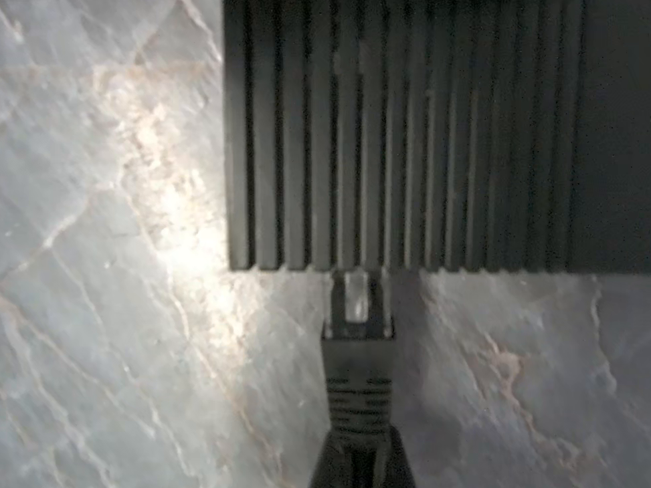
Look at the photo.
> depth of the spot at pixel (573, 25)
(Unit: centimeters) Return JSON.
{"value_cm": 5.7}
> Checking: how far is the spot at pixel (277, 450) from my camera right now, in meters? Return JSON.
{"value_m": 0.106}
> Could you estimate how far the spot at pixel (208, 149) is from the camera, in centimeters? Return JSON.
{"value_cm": 9.3}
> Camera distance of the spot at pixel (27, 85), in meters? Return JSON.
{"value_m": 0.094}
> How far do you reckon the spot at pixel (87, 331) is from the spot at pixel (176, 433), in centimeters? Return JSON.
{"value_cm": 2.9}
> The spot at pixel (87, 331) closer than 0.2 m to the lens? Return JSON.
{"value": true}
